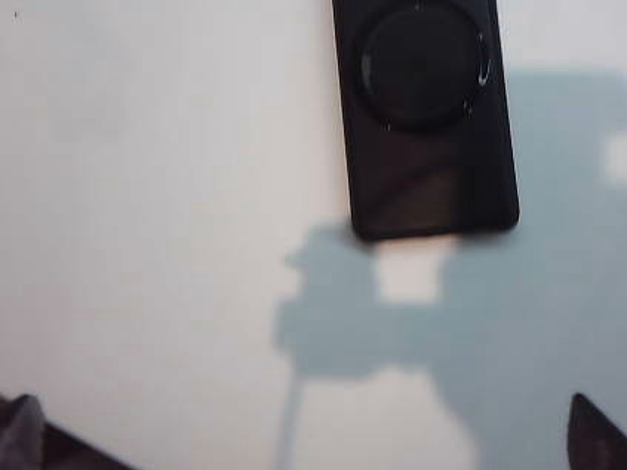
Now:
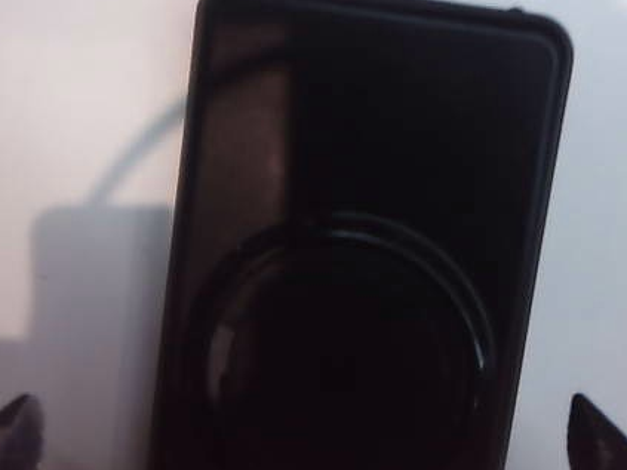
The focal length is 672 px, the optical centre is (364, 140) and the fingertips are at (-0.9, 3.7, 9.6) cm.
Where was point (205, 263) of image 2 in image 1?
[351, 30]
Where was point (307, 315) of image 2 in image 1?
[400, 40]
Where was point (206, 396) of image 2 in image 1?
[364, 86]
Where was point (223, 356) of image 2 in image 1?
[368, 68]
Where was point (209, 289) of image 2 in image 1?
[356, 42]
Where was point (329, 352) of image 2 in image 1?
[413, 53]
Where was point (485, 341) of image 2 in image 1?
[479, 29]
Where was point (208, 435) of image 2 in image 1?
[368, 105]
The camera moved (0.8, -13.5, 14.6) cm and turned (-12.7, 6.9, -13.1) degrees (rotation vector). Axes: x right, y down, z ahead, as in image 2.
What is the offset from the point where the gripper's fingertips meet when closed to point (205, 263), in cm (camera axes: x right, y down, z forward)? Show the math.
Same point in image 1: (351, 30)
Lens distortion: small
Corrected for the turn = (351, 30) rotated by (12.7, -6.9, 13.1) degrees = (311, -142)
Parallax in y = -142 - 263 = -405 px
Pixels from centre = -142 - 140 = -282 px
Depth = (focal length · move down - pixels from centre · move ahead) / parallax = (672 · (-13.5) - (-282) · 14.6) / (-405) = (-9072 - (-4117.2)) / (-405) = -4954.8 / (-405) = 12.2 cm
Right of the camera = (x - centre x) · depth / focal length = (205 - 364) · 12.2 / 672 = -2.9 cm
Down from the camera = (y - centre y) · depth / focal length = (263 - 140) · 12.2 / 672 = 2.2 cm
Offset = (right, down, depth) - fingertips = (-2.9, 2.2, 12.2) - (-0.9, 3.7, 9.6) = (-2.0, -1.5, 2.6) cm
Between the fingers? no
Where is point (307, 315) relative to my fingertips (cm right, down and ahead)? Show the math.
Same point in image 1: (400, 40)
Lens distortion: small
Corrected for the turn = (400, 40) rotated by (12.7, -6.9, 13.1) degrees = (360, -117)
Parallax in y = -117 - 315 = -432 px
Pixels from centre = -117 - 140 = -257 px
Depth = (focal length · move down - pixels from centre · move ahead) / parallax = (672 · (-13.5) - (-257) · 14.6) / (-432) = (-9072 - (-3752.2)) / (-432) = -5319.8 / (-432) = 12.3 cm
Right of the camera = (x - centre x) · depth / focal length = (307 - 364) · 12.3 / 672 = -1.0 cm
Down from the camera = (y - centre y) · depth / focal length = (315 - 140) · 12.3 / 672 = 3.2 cm
Offset = (right, down, depth) - fingertips = (-1.0, 3.2, 12.3) - (-0.9, 3.7, 9.6) = (-0.1, -0.5, 2.7) cm
Between the fingers? no
